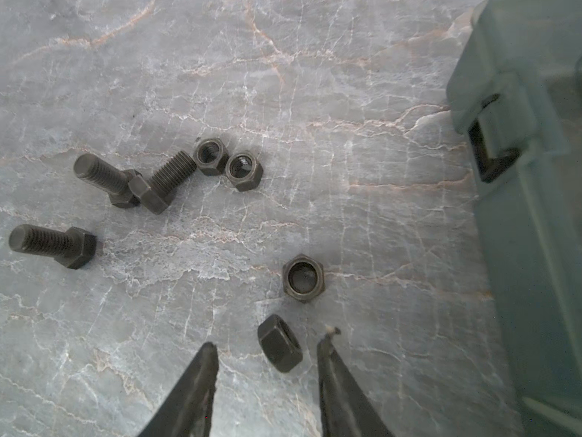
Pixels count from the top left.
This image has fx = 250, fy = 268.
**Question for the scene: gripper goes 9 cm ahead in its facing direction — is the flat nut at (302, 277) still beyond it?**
no

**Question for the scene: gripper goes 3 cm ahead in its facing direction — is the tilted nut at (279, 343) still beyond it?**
no

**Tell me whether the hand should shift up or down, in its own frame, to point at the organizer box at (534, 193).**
You'd move up.

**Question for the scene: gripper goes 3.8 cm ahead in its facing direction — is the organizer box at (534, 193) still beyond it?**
no

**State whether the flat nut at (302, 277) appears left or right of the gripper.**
Right for the flat nut at (302, 277).

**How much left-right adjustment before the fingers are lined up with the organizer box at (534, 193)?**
Should be 9.4 cm right.

